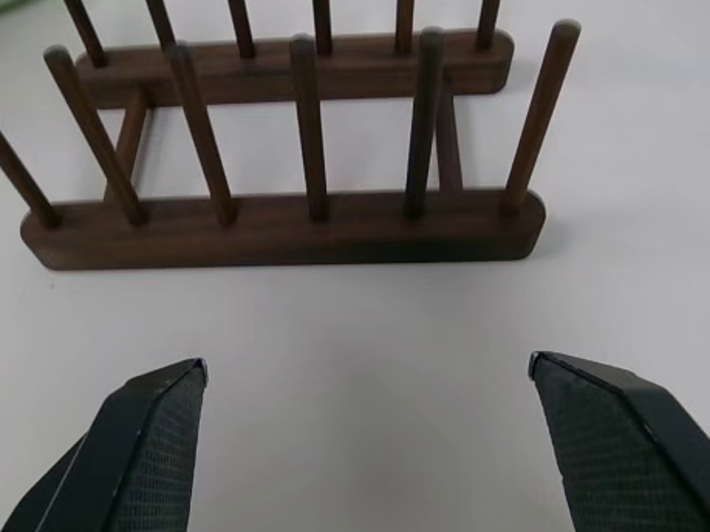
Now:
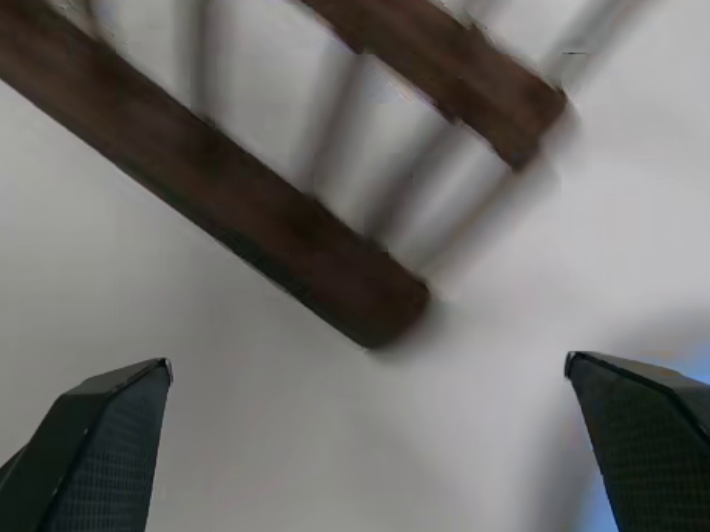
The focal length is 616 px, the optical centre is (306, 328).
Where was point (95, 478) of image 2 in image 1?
on the gripper
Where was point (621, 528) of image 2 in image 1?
on the gripper
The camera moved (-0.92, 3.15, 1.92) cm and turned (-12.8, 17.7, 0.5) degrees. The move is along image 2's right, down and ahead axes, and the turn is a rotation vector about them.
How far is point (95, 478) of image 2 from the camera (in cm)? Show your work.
Match in image 1: it moves with the camera, so can't triangulate
Depth ≈ 7.0 cm
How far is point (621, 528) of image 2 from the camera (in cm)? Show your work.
Match in image 1: it moves with the camera, so can't triangulate
Depth ≈ 8.9 cm
